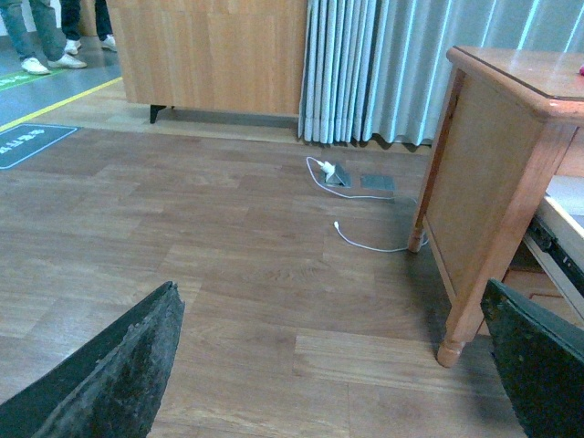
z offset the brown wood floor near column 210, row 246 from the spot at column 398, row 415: 38.7 centimetres
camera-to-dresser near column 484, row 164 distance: 58.1 centimetres
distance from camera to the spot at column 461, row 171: 69.9 centimetres
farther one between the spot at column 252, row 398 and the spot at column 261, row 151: the spot at column 261, row 151
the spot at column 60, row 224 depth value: 107.2 centimetres
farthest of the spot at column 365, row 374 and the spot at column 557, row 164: the spot at column 365, row 374
